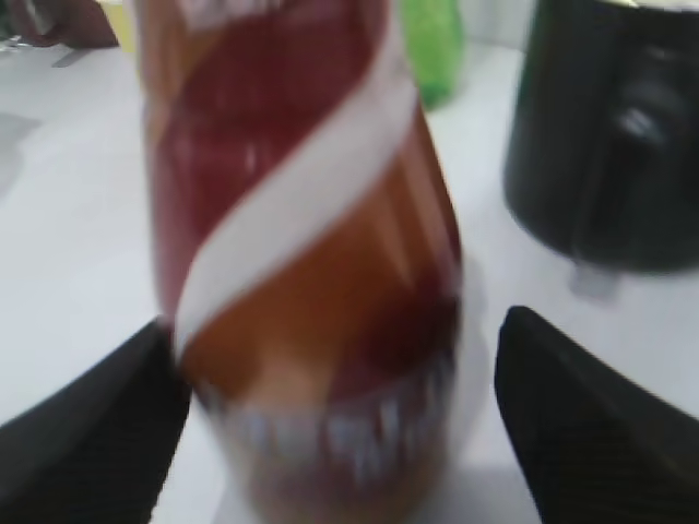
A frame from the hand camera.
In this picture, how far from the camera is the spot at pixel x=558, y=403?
That's 82 mm.
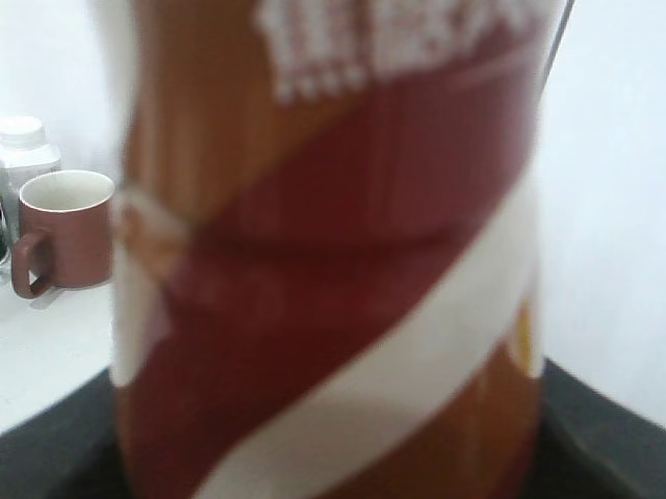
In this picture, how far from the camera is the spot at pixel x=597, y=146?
That's 413 mm.
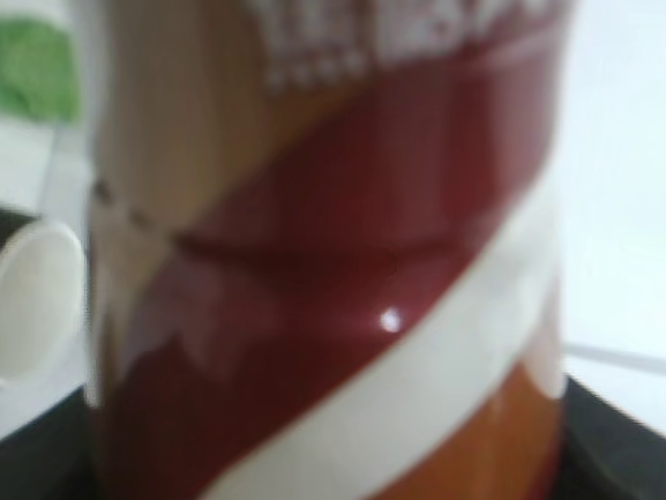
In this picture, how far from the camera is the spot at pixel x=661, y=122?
That's 538 mm.
